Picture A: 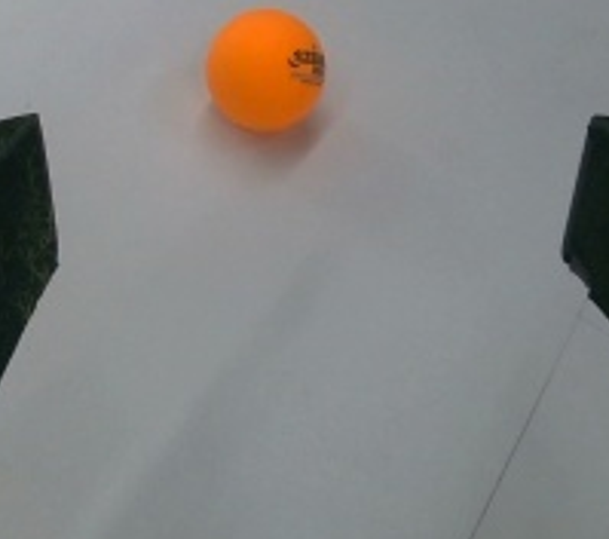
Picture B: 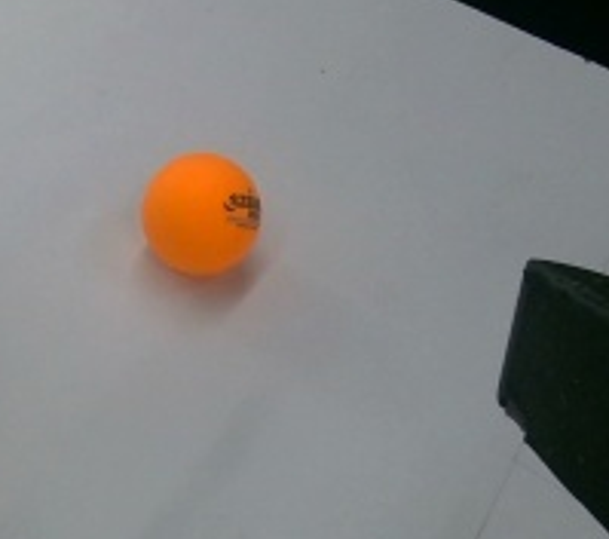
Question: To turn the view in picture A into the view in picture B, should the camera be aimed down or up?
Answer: up

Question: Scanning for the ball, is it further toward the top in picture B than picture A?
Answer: no

